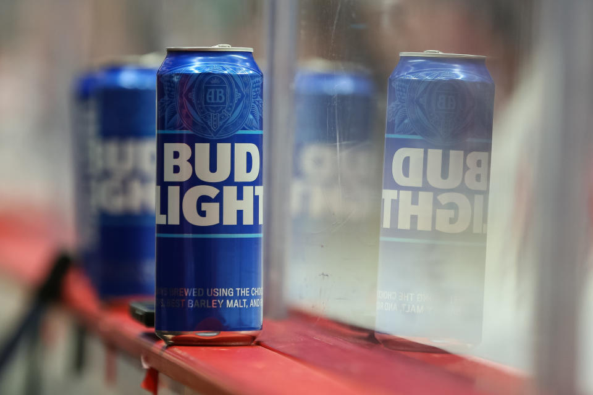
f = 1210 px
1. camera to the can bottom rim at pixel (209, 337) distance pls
Its depth is about 84.5 centimeters.
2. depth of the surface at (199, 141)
I'd estimate 83.4 centimeters.
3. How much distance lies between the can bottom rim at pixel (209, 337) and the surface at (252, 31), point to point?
approx 29.9 centimeters
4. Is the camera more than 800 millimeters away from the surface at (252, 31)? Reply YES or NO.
YES
